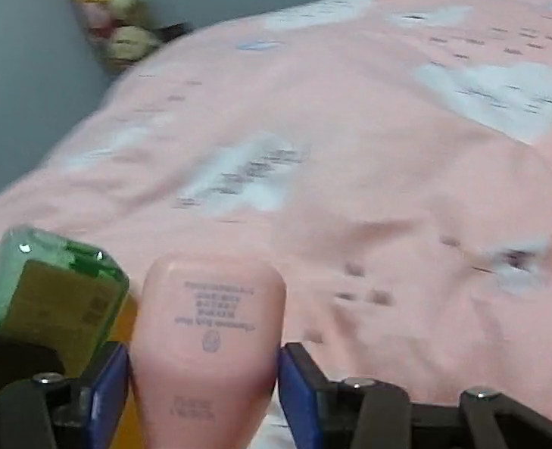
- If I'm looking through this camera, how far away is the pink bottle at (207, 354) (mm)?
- Estimated at 135 millimetres.
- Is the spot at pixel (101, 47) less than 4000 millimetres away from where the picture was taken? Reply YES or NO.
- YES
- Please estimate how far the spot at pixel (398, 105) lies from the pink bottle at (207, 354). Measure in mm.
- roughly 513 millimetres
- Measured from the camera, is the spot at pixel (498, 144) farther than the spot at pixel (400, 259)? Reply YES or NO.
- YES
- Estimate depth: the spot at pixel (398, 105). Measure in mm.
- The camera is 599 millimetres from the spot at pixel (398, 105).
